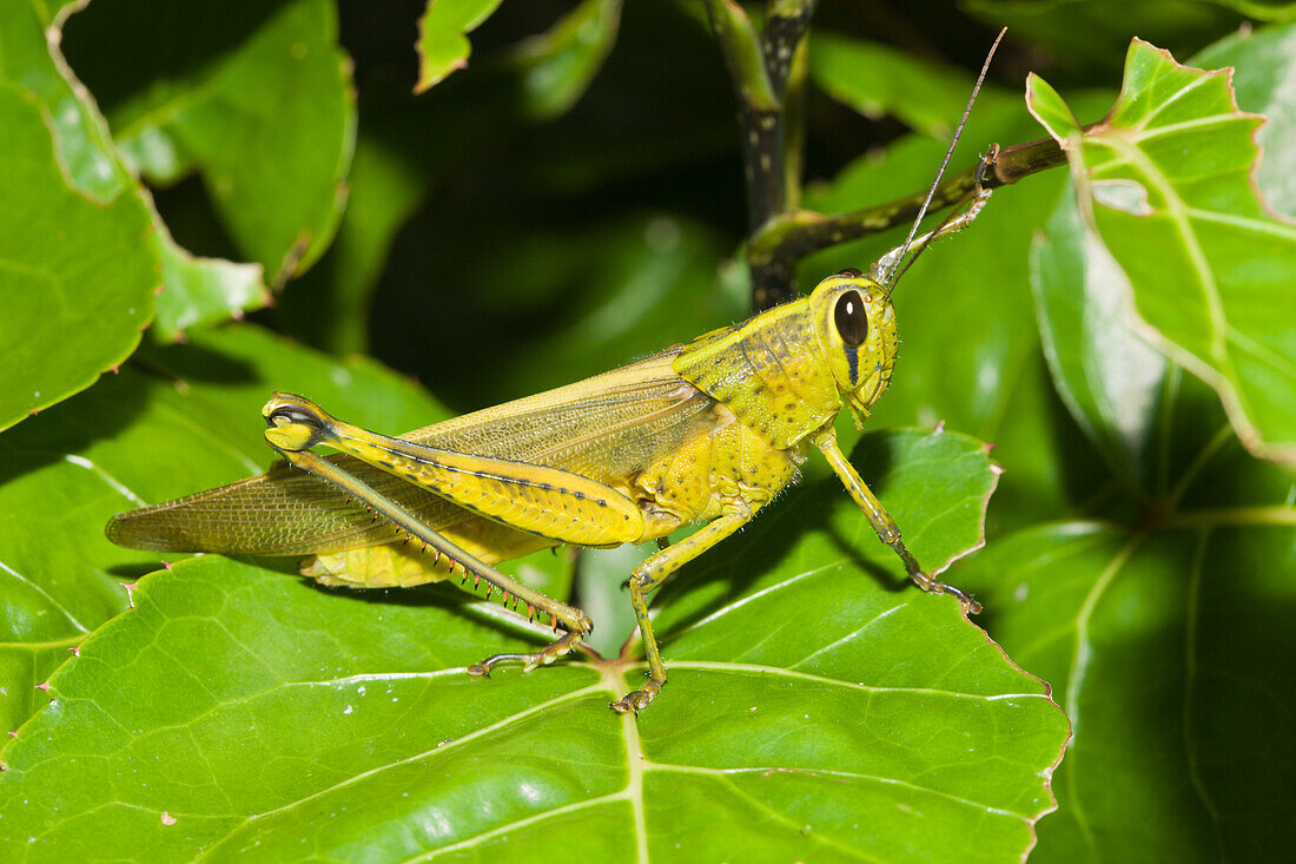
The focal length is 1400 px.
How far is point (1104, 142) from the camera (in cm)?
7.1
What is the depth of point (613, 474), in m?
0.11
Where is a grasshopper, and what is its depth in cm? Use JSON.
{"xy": [580, 460], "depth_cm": 10.7}
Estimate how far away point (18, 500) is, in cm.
9.2
